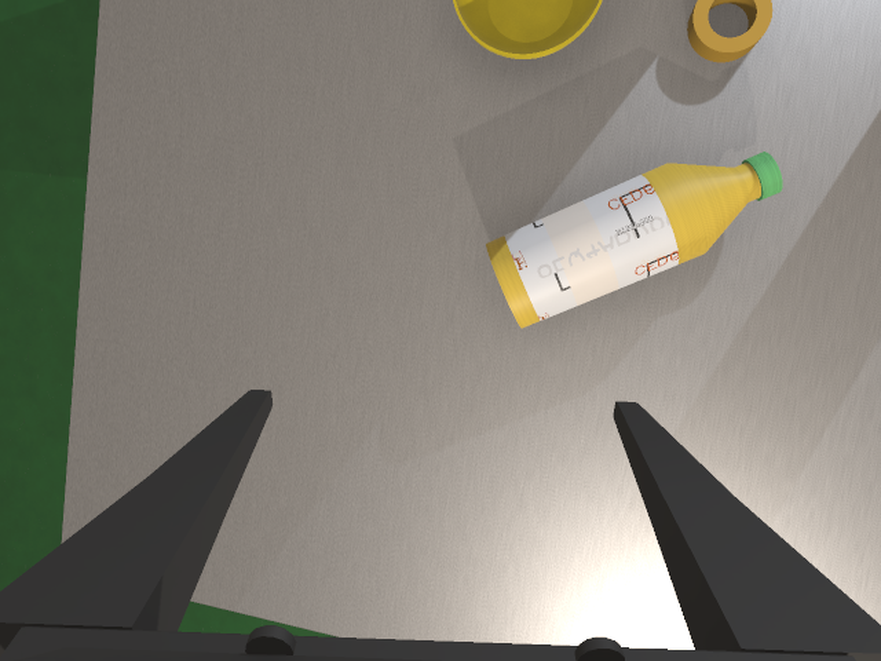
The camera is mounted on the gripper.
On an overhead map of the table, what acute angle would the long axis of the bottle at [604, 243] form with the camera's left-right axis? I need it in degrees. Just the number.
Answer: 23
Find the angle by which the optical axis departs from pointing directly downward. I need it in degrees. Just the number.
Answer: 11
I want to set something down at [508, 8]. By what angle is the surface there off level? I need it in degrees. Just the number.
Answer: 0
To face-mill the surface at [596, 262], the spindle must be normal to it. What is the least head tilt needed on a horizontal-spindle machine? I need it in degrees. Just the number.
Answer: 71
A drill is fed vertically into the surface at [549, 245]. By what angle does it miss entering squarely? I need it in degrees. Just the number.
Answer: 21
